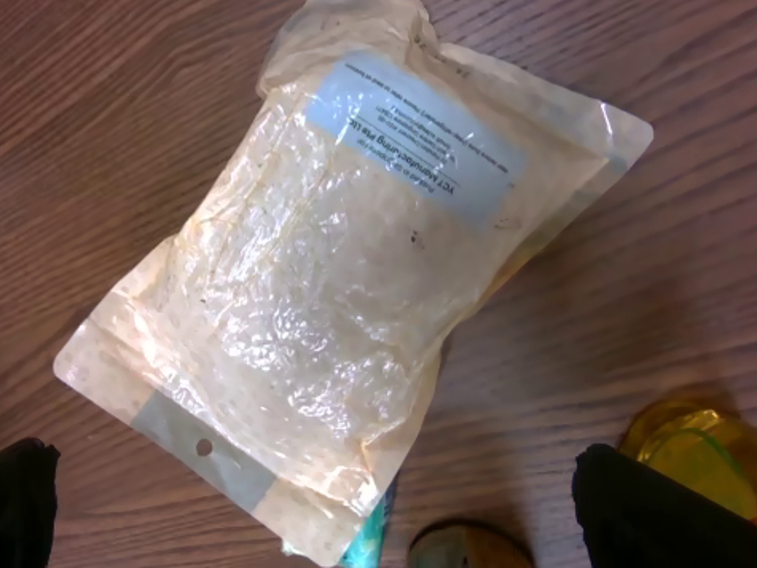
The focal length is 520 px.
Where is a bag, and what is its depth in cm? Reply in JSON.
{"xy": [349, 267], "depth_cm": 19.8}
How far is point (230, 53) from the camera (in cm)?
23.3
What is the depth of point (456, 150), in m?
0.185
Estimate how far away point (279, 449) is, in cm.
22.9
